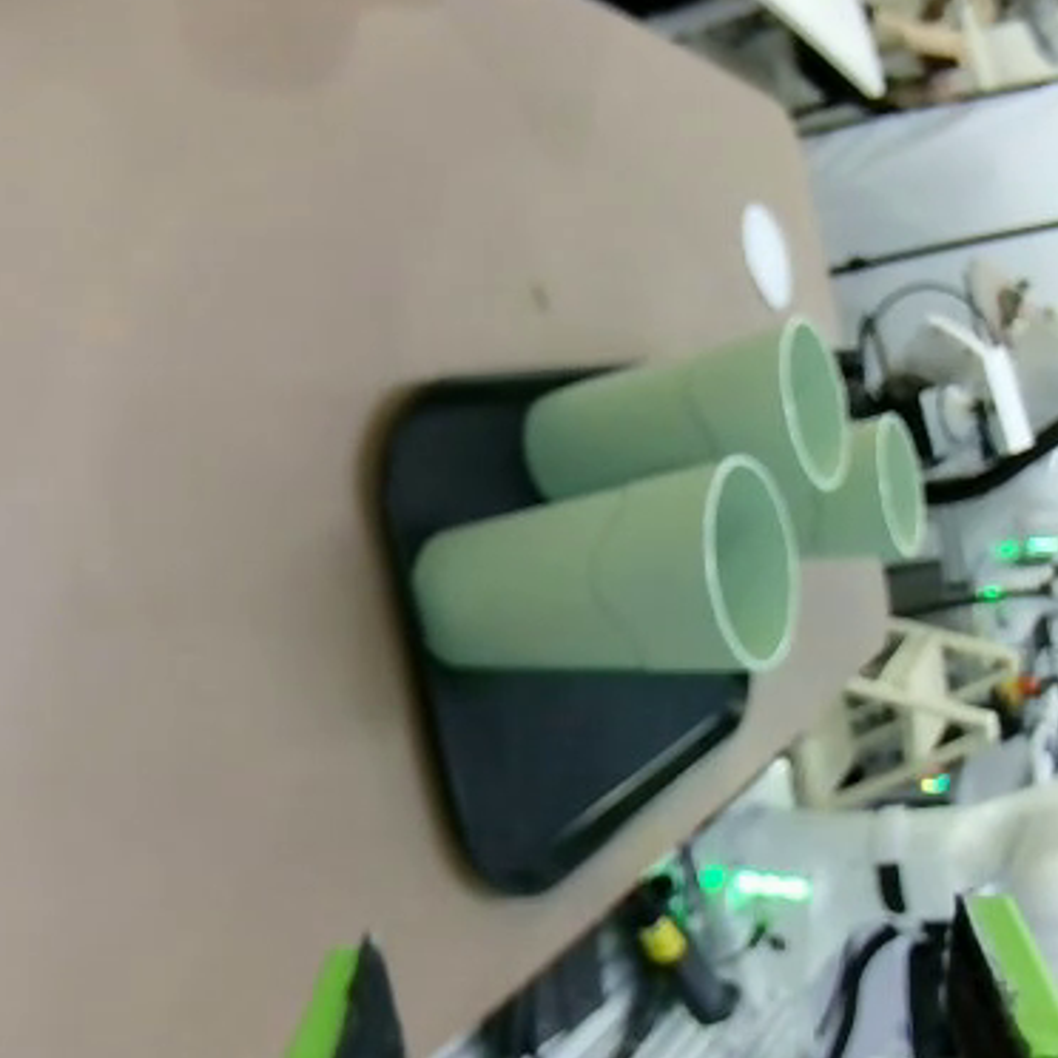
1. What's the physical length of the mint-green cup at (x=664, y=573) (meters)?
0.172 meters
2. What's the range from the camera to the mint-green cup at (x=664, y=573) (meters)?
0.390 meters
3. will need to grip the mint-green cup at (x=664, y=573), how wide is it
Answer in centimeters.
7.3 centimeters
